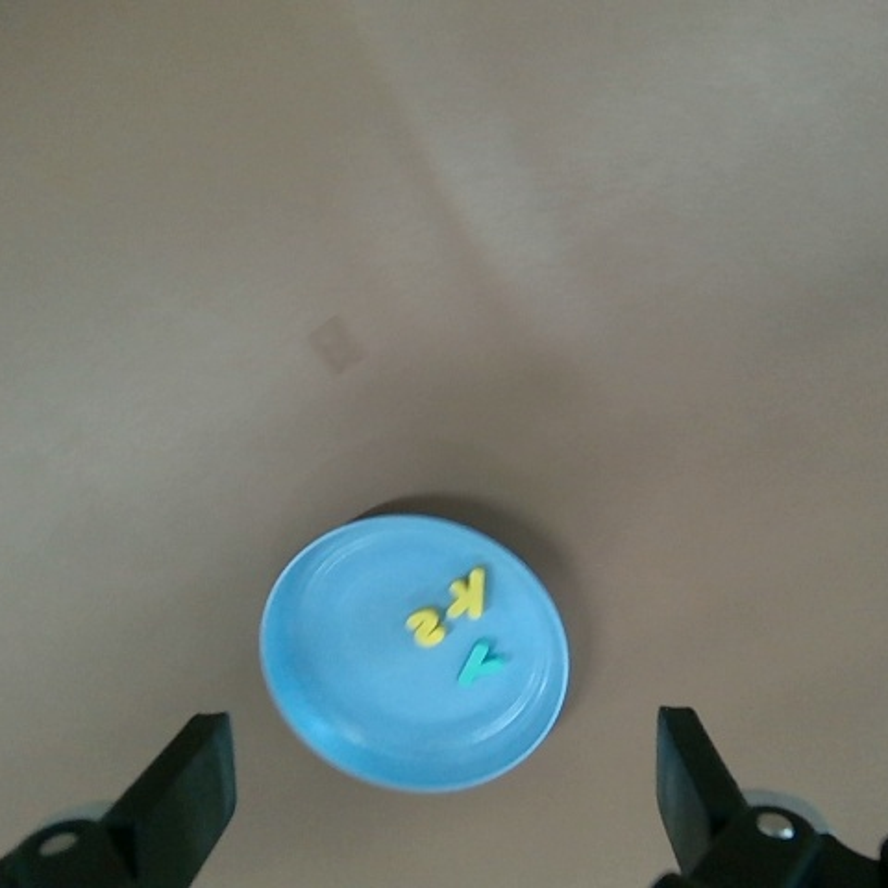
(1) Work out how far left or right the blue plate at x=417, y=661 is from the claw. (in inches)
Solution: 1.6 left
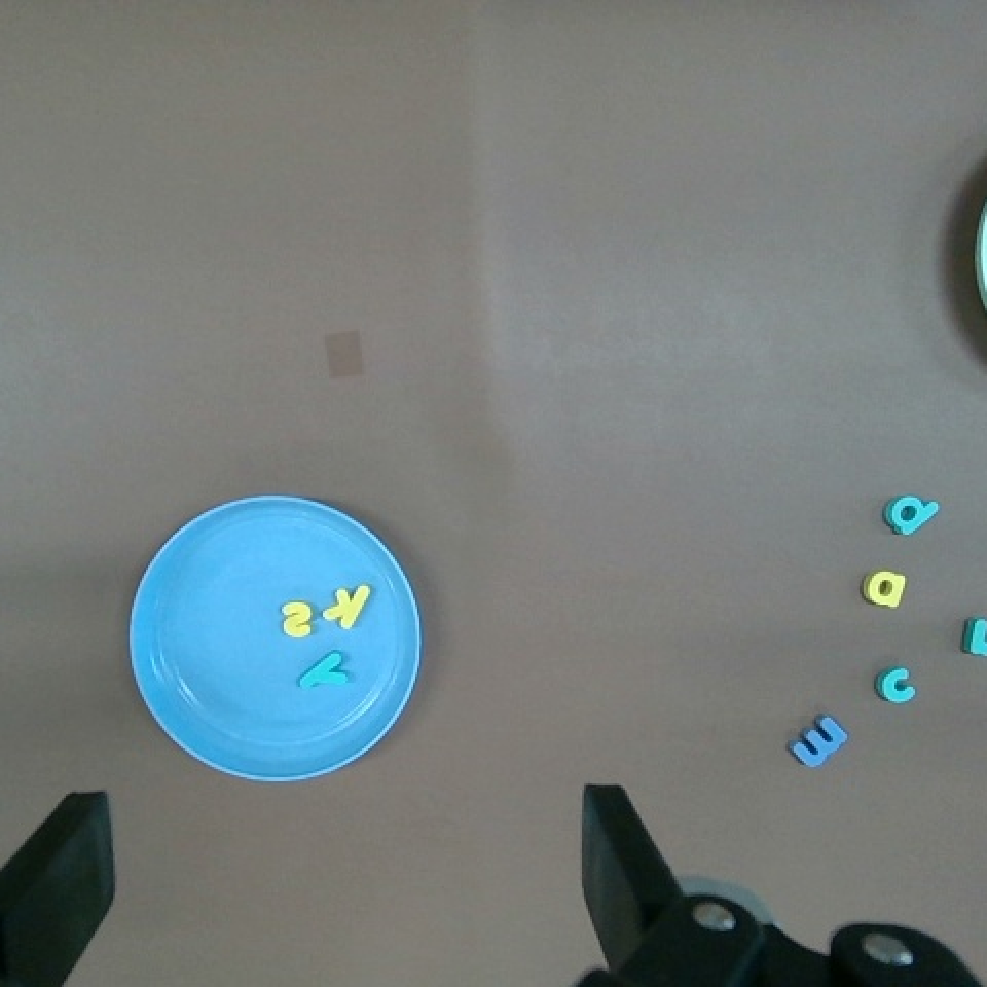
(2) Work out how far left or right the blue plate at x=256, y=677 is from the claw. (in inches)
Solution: 3.7 left
